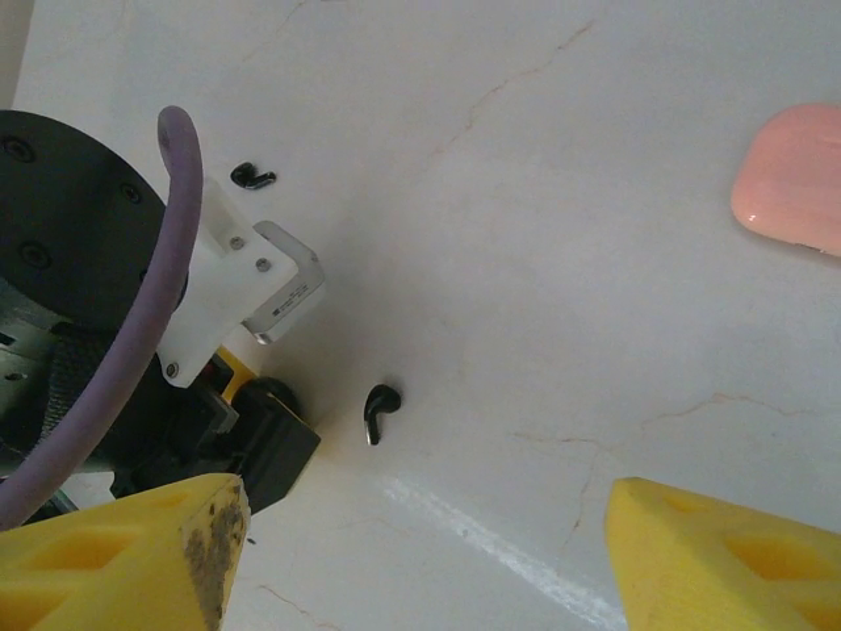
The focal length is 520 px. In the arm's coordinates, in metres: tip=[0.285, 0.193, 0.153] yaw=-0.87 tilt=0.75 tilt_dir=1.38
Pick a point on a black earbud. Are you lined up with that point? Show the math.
Black earbud: at (383, 397)
Spot straight below the gripper: (591, 425)
Offset right in the picture ≈ -0.099 m
Offset up in the picture ≈ 0.009 m
Picture right, in the arm's axes = (cos(yaw), sin(yaw)) = (cos(-0.87), sin(-0.87)) = (0.645, -0.764)
Picture up, in the arm's axes = (-sin(yaw), cos(yaw)) = (0.764, 0.645)
Move = offset right × picture right + offset up × picture up = -0.099 × (0.645, -0.764) + 0.009 × (0.764, 0.645) = (-0.057, 0.081) m
New position = tip + move = (0.285, 0.193) + (-0.057, 0.081) = (0.228, 0.274) m
Distance to move = √((-0.057)² + 0.081²) = 0.099 m
Lined up (within 0.02 m)? 0.099 ≥ 0.02, so no
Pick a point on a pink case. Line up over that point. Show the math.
Pink case: at (795, 178)
Spot straight below the gripper: (591, 425)
Offset right in the picture ≈ 0.071 m
Offset up in the picture ≈ 0.086 m
Picture right, in the arm's axes = (cos(yaw), sin(yaw)) = (cos(-0.87), sin(-0.87)) = (0.645, -0.764)
Picture up, in the arm's axes = (-sin(yaw), cos(yaw)) = (0.764, 0.645)
Move = offset right × picture right + offset up × picture up = 0.071 × (0.645, -0.764) + 0.086 × (0.764, 0.645) = (0.111, 0.001) m
New position = tip + move = (0.285, 0.193) + (0.111, 0.001) = (0.396, 0.194) m
Distance to move = √(0.111² + 0.001²) = 0.111 m
Lined up to begin with (within 0.02 m)? 0.111 ≥ 0.02, so no
